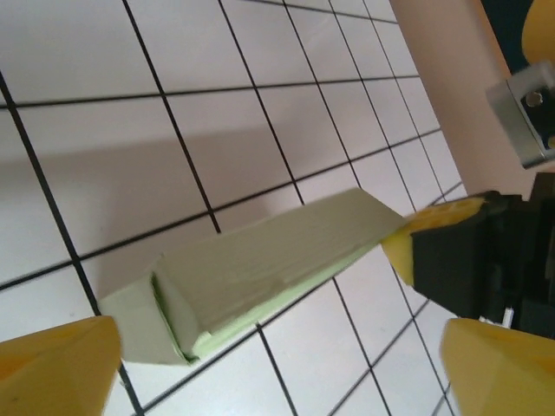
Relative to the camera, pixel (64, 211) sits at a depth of 0.208 m.
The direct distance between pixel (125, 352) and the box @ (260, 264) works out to 0.117 m.
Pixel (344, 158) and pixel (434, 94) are 0.360 m apart.
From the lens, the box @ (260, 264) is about 0.148 m away.
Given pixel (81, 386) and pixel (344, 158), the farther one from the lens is pixel (344, 158).
